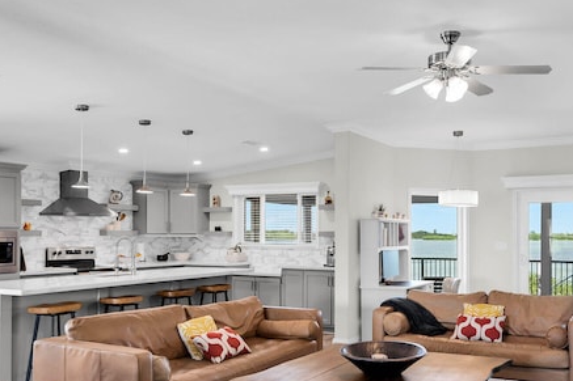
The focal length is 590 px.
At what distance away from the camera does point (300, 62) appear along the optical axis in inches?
180

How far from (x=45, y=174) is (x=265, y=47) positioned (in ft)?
17.8

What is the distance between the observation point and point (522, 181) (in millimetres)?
7763

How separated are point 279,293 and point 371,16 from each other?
18.3ft

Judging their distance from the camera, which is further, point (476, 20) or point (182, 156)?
point (182, 156)

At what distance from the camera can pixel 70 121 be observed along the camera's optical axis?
6.48 metres

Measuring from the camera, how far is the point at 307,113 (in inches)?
251

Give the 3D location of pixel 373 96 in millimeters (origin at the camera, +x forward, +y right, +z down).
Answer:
(5567, 822, -891)

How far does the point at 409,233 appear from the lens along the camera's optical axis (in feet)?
26.3

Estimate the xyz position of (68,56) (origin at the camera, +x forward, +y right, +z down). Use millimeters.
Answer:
(4543, -1602, -985)

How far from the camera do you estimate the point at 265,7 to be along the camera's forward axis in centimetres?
350

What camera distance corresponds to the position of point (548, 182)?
7591mm

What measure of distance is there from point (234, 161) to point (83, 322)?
545 cm

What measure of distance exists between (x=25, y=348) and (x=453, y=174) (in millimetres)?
5772

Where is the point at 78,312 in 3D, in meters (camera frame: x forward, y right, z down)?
(5.50, -1.90, 1.12)

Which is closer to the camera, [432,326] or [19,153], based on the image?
[432,326]

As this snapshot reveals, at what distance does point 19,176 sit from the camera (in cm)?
771

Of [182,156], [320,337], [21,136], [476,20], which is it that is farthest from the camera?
[182,156]

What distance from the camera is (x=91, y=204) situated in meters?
7.80

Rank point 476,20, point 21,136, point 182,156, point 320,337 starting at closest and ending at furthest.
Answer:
point 476,20 → point 320,337 → point 21,136 → point 182,156

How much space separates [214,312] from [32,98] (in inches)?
102

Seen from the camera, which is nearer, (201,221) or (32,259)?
(32,259)

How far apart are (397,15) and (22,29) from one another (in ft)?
7.90
